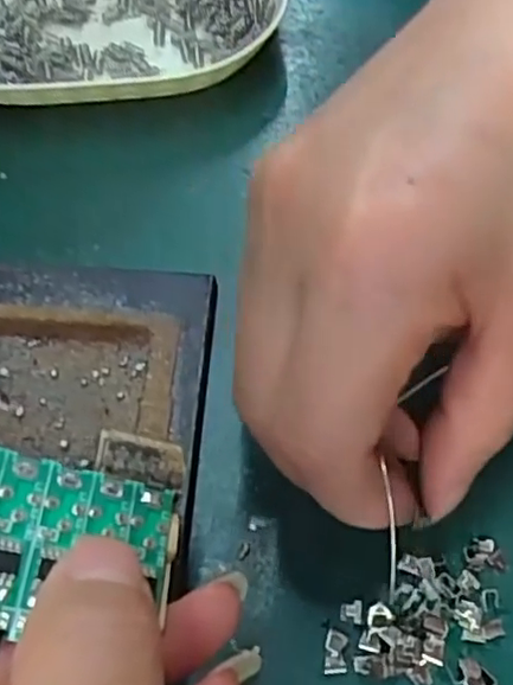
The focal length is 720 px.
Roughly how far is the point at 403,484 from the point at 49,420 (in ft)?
0.32

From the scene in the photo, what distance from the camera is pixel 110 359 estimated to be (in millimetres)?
209

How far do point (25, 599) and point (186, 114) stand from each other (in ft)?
0.60

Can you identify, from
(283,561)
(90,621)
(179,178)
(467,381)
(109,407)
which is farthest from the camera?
(179,178)

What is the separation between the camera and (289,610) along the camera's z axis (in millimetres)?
173

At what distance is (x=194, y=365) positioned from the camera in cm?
19.8

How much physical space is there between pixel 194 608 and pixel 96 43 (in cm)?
21.9

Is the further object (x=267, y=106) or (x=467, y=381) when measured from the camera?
(x=267, y=106)

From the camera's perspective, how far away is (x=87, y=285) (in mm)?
212

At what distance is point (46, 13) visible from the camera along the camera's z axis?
282 mm

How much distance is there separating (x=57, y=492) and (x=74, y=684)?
4.7 centimetres

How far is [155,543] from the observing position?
137 millimetres

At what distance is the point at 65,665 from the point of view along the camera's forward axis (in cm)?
9.6

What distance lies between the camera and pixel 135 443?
5.79 inches

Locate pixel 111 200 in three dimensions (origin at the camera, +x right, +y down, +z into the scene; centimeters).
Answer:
(-4.7, -4.6, 24.2)

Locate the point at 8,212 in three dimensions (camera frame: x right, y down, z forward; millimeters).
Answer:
(-79, -41, 240)

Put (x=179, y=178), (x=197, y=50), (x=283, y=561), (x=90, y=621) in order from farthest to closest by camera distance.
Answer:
(x=197, y=50) > (x=179, y=178) > (x=283, y=561) > (x=90, y=621)

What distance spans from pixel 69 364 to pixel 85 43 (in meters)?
0.14

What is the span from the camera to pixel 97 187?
0.804 ft

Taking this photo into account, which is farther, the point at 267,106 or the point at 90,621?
the point at 267,106

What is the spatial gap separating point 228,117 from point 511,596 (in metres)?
0.18

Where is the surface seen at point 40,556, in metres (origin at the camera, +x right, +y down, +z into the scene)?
(-0.037, 0.037, 0.127)

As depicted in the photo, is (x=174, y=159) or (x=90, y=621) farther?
(x=174, y=159)
